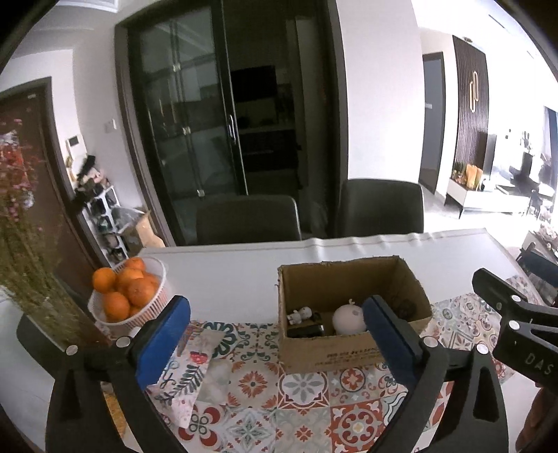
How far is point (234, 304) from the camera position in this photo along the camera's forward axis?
495 millimetres

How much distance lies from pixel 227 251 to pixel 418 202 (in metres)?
0.774

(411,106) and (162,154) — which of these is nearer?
(411,106)

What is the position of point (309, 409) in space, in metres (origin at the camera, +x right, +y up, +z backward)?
(0.056, -0.297, -0.278)

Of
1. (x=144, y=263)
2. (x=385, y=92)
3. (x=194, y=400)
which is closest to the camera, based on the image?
(x=194, y=400)

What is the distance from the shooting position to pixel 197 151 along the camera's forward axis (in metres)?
1.411

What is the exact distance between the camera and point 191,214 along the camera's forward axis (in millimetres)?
1731

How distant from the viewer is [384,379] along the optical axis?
0.975 feet

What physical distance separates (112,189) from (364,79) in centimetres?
206.3

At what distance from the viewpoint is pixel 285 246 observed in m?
0.662

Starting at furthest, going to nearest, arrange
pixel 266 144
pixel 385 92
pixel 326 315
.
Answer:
pixel 266 144
pixel 385 92
pixel 326 315

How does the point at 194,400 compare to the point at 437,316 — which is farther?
the point at 437,316

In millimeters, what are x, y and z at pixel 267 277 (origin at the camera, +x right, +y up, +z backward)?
(-25, -108, -560)

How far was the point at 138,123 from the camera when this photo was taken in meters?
1.224

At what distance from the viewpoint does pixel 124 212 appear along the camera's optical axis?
1.434m

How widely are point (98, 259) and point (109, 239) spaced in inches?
11.22

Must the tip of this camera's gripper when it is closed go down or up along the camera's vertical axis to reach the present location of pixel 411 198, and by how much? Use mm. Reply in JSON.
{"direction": "up", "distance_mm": 194}

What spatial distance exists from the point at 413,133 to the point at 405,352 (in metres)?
1.610

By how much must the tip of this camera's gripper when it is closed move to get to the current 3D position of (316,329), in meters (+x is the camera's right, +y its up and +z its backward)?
(0.074, -0.138, -0.242)

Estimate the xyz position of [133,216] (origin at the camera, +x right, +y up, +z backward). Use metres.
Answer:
(-1.150, 0.162, -1.440)

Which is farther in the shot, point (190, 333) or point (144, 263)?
point (144, 263)

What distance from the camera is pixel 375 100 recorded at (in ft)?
3.463

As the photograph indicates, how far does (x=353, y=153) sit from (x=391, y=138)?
30.7 cm

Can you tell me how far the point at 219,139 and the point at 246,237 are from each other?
981 millimetres

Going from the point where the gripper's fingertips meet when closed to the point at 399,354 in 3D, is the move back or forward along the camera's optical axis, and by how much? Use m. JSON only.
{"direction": "back", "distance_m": 0.061}

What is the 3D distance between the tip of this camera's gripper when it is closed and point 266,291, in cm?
40.5

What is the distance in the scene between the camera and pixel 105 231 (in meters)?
1.404
